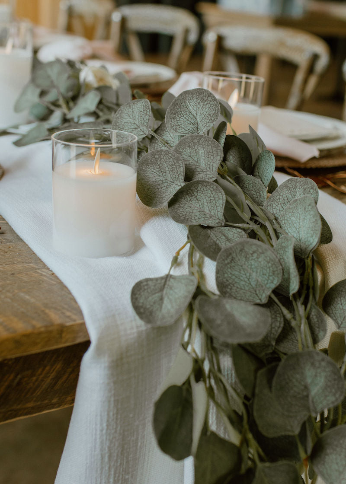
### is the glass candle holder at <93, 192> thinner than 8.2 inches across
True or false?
true

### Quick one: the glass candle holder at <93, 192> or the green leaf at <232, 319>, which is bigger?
Size-wise, of the glass candle holder at <93, 192> and the green leaf at <232, 319>, the bigger one is the glass candle holder.

